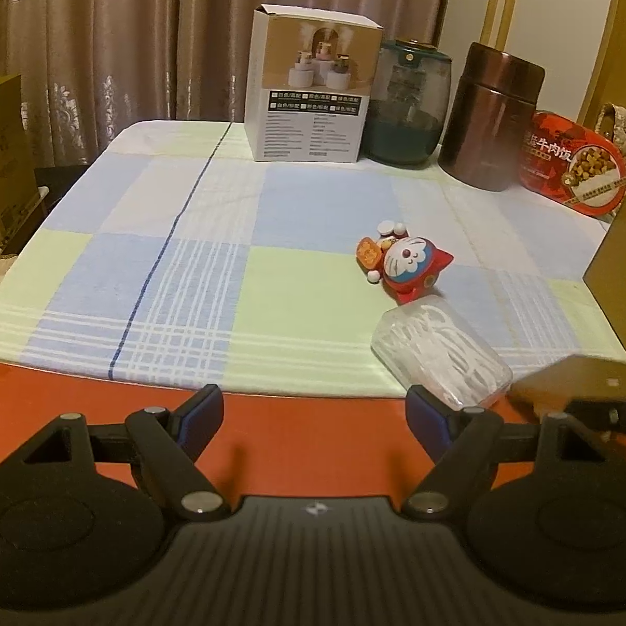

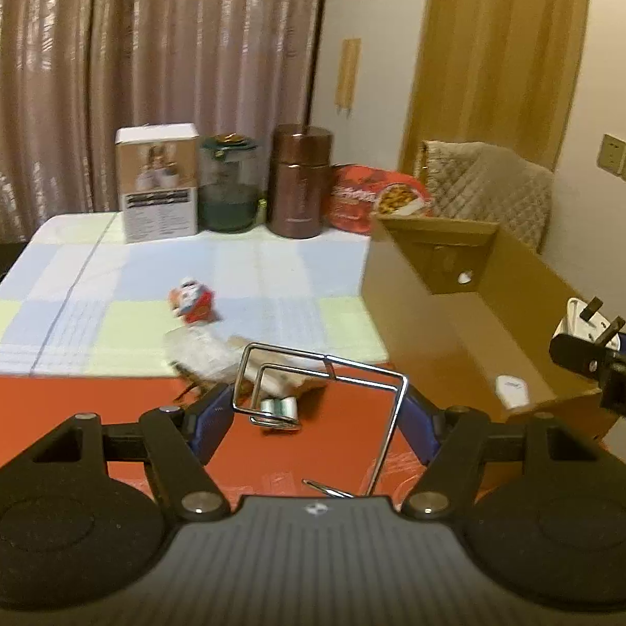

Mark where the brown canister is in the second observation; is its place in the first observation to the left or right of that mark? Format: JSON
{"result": "right"}
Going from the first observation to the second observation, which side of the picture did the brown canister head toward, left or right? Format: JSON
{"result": "left"}
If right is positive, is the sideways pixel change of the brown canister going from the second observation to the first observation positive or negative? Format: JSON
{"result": "positive"}
